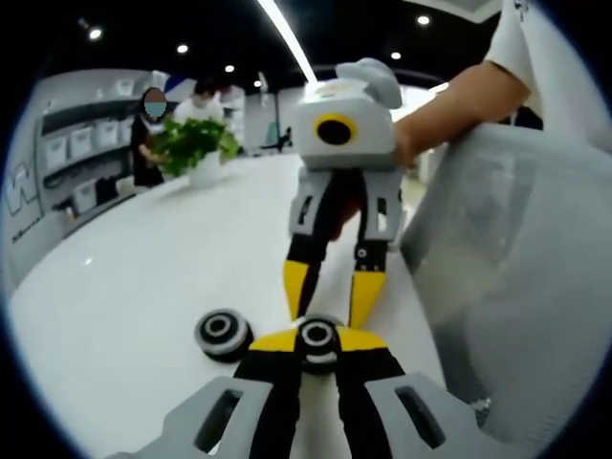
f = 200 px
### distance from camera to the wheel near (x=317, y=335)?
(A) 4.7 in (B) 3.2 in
(A)

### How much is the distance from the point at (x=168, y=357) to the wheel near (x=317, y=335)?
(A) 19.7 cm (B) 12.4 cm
(B)

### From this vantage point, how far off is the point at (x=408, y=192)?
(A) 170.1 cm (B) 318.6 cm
(B)

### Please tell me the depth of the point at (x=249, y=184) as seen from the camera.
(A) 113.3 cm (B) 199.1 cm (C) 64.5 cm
(C)

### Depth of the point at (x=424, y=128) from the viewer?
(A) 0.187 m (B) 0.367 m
(A)

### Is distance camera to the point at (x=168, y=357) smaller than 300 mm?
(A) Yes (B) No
(A)

